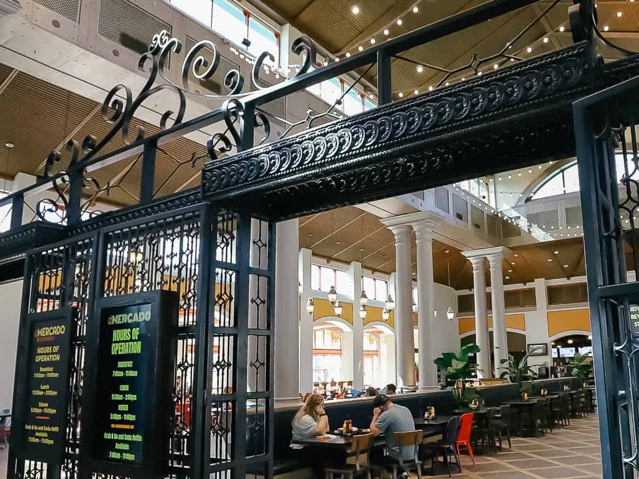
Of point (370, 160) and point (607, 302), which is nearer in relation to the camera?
point (607, 302)

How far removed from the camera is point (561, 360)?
21.3 m

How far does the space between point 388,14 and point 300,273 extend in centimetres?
818

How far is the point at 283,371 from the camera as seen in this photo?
24.0 feet

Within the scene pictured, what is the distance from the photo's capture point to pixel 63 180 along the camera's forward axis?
4.64 metres

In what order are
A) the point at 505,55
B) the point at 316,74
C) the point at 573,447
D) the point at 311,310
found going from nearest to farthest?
the point at 505,55, the point at 316,74, the point at 573,447, the point at 311,310

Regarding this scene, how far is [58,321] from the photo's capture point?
4.03m

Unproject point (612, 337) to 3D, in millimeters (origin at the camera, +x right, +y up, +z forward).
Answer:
(976, -324, 1743)

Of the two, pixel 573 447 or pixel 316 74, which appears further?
pixel 573 447

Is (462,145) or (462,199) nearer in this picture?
(462,145)

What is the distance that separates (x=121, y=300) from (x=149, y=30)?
5450 millimetres

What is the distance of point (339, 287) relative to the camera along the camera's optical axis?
19.5 metres

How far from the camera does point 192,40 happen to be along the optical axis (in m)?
8.40

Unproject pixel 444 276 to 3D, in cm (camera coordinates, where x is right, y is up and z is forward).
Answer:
(547, -162, 2379)

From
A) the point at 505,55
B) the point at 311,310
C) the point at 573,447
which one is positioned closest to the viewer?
the point at 505,55

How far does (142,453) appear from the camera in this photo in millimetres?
3196

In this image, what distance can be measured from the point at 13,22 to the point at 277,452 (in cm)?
545

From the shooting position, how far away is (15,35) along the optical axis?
22.6 ft

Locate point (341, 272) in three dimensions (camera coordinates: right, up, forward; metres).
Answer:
(0.84, -1.17, 19.57)

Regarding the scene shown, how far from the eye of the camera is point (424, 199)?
1230cm

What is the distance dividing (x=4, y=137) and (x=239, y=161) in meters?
8.32

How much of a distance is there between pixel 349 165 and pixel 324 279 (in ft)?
52.5

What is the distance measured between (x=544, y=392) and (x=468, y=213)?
17.1 feet
